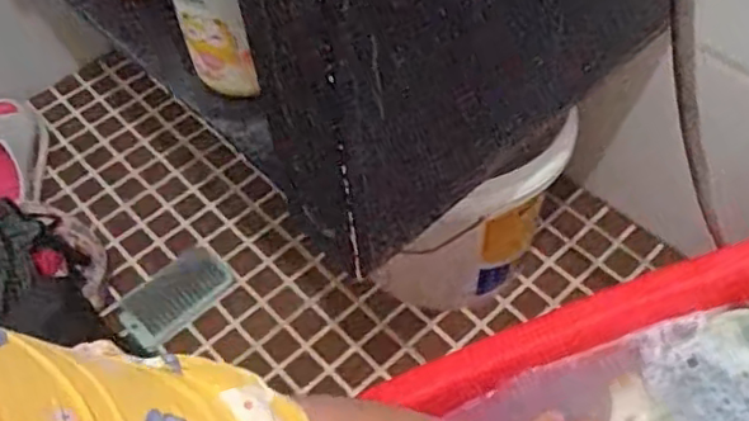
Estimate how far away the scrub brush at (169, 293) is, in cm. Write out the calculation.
Edge pixels: (128, 334), (217, 255)
Physical size parallel to the image plane ≈ 15.4 cm
Apparent size = √((217 − 128)² + (334 − 255)²) = 119 px
Focal length ≈ 760 px
Depth = focal length × physical size ÷ apparent size = 760 × 15.4 ÷ 119 = 98.4 cm
